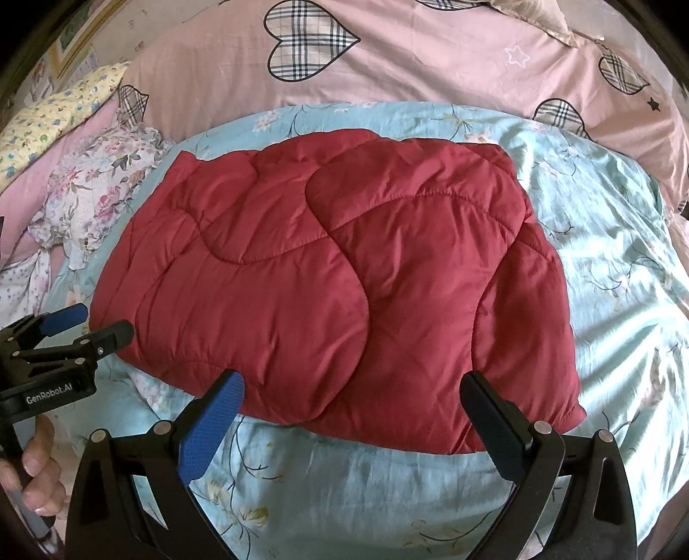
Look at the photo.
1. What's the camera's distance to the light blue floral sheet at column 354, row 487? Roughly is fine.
~158 millimetres
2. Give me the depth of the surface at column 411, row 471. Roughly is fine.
~155 millimetres
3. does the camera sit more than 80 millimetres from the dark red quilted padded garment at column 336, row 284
yes
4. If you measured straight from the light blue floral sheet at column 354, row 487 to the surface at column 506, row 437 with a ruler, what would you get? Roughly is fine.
~142 millimetres
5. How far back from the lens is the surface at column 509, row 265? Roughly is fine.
~160 millimetres
